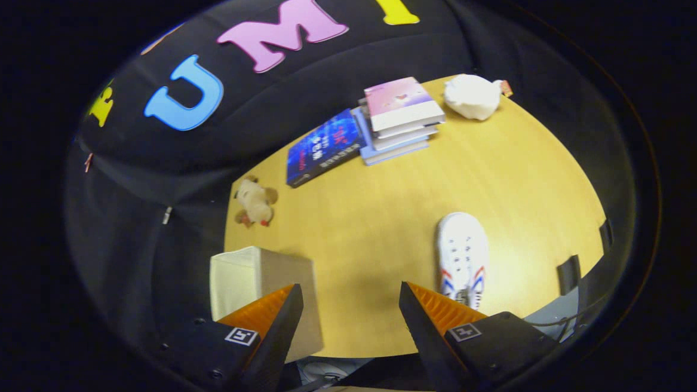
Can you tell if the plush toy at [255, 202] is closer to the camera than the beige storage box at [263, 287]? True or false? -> false
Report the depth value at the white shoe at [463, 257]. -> 23.5 cm
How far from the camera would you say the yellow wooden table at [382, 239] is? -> 37.8 cm
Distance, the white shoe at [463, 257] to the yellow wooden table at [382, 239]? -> 17.3 cm
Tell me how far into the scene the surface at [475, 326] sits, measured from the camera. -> 5.6 cm
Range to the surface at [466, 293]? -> 20.1 cm
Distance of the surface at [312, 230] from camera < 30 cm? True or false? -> false
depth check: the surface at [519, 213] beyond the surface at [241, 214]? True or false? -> false
